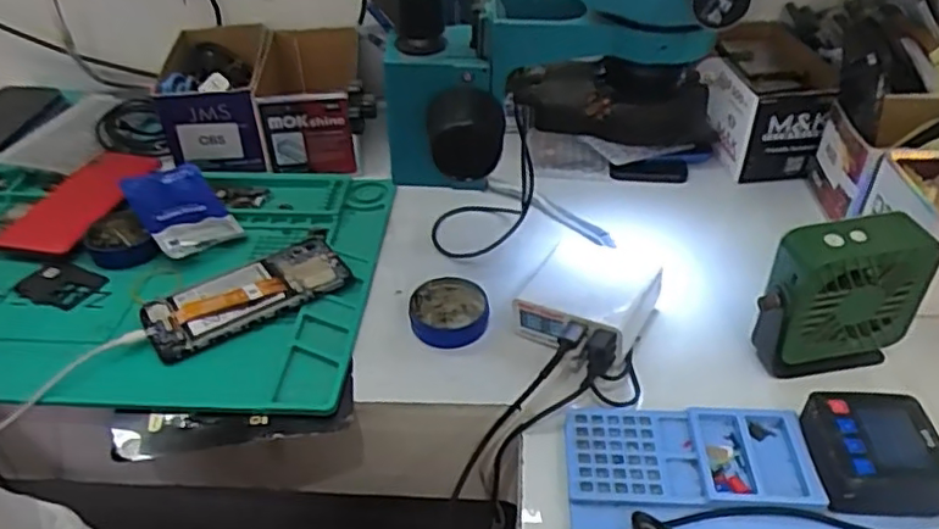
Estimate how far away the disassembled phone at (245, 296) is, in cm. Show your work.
Opposite edges: (148, 339), (337, 253)
Actual size across the line of sight ≈ 17.1 cm
Apparent size = √((337 − 148)² + (339 − 253)²) = 208 px
Focal length ≈ 710 px
Depth = focal length × actual size ÷ apparent size = 710 × 17.1 ÷ 208 = 58.4 cm
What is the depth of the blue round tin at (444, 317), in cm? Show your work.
Opposite edges: (408, 312), (490, 312)
Actual size across the line of sight ≈ 6.4 cm
Apparent size = 490 − 408 = 82 px
Depth = focal length × actual size ÷ apparent size = 710 × 6.4 ÷ 82 = 55.4 cm
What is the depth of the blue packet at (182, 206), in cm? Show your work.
Opposite edges: (119, 184), (244, 235)
Actual size across the line of sight ≈ 12.7 cm
Apparent size = √((244 − 119)² + (235 − 184)²) = 135 px
Depth = focal length × actual size ÷ apparent size = 710 × 12.7 ÷ 135 = 66.8 cm
